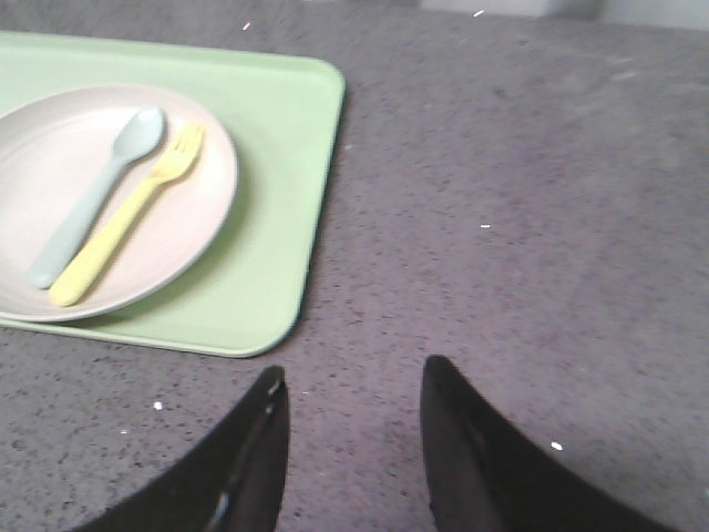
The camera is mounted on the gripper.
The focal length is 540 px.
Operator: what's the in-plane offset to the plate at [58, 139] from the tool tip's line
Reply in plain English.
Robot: That's 8.8 in to the left and 0.3 in up.
